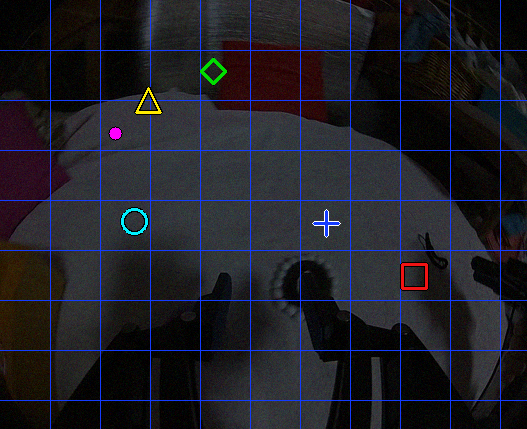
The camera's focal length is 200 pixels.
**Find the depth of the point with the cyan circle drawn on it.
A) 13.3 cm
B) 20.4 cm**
B

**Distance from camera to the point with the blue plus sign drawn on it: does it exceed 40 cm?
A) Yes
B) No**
B

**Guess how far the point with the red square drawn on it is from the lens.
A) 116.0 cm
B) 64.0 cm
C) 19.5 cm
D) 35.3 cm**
C

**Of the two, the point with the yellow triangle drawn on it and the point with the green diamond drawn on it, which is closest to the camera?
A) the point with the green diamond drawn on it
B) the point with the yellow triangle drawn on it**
B

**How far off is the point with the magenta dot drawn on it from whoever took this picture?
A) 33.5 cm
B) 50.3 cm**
A

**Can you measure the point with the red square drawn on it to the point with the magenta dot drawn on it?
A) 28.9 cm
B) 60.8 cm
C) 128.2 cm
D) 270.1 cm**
B

